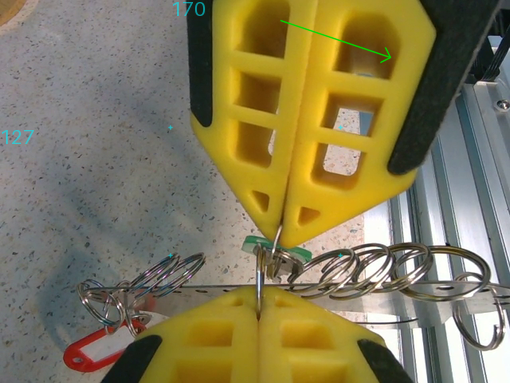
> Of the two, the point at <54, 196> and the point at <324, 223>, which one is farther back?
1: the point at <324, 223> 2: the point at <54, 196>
2: the point at <54, 196>
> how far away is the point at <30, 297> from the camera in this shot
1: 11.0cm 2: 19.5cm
2: 19.5cm
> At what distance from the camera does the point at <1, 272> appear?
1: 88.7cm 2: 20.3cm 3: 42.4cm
2: 20.3cm
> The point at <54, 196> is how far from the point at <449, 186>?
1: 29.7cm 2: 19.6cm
1: 29.7cm
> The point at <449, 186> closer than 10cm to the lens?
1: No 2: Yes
1: No
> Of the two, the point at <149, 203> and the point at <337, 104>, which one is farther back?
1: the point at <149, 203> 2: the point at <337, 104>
1: the point at <149, 203>
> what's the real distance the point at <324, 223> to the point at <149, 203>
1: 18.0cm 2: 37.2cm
1: 18.0cm
